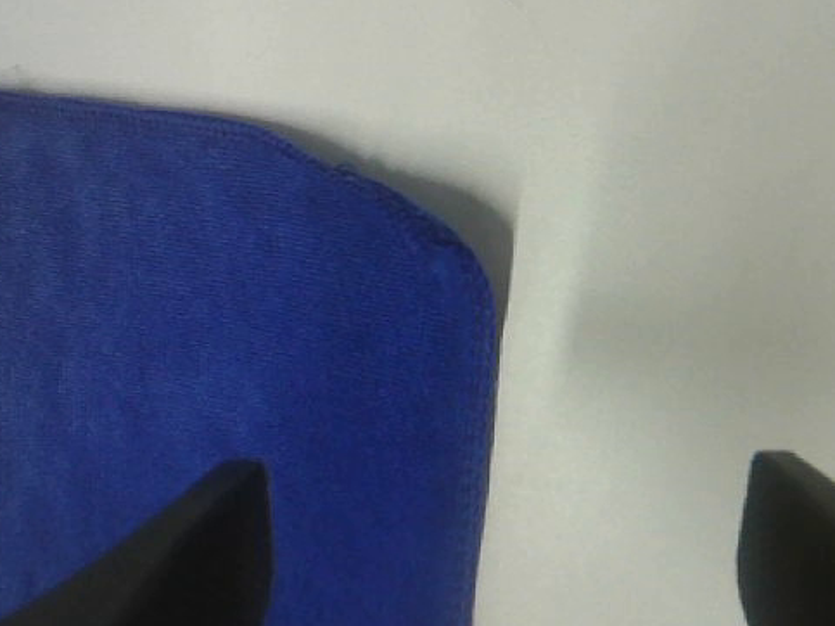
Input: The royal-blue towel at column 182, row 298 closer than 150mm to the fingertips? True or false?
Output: true
